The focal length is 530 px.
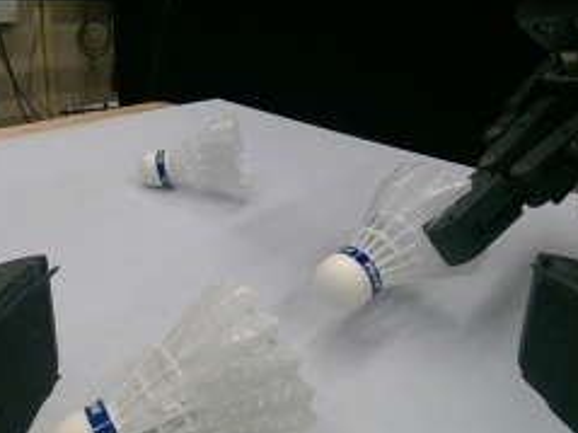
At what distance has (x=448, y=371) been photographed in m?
0.240

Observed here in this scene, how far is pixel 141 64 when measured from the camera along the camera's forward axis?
4.786 feet

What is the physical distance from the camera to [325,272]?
240mm

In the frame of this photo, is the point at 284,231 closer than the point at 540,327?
No

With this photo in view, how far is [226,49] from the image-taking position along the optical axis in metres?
1.540

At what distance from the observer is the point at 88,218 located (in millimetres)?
334

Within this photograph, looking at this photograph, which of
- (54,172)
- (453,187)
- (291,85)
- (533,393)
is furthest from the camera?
(291,85)

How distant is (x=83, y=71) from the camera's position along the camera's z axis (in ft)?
5.392

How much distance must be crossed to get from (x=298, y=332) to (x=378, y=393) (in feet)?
0.160

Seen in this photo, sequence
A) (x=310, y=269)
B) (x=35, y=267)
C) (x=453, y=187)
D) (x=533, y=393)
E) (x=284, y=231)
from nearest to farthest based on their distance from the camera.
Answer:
(x=35, y=267) < (x=533, y=393) < (x=453, y=187) < (x=310, y=269) < (x=284, y=231)

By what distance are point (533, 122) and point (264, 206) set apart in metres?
0.182

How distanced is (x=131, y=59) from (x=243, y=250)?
1.290m

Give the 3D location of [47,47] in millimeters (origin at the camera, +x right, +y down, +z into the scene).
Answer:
(-720, -505, 1516)

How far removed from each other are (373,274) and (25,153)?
1.085ft

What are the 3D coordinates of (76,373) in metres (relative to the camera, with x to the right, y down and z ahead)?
(-0.088, 0.065, 0.206)

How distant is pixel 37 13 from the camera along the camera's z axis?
4.791ft

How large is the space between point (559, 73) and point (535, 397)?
0.502 feet

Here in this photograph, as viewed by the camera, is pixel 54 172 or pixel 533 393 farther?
pixel 54 172

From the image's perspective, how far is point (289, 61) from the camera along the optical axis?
4.535 ft

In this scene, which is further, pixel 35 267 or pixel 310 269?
pixel 310 269

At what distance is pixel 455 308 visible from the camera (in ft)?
0.950

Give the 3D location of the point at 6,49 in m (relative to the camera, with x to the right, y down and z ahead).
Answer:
(-0.796, -0.471, 1.418)

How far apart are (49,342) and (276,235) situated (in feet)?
0.854
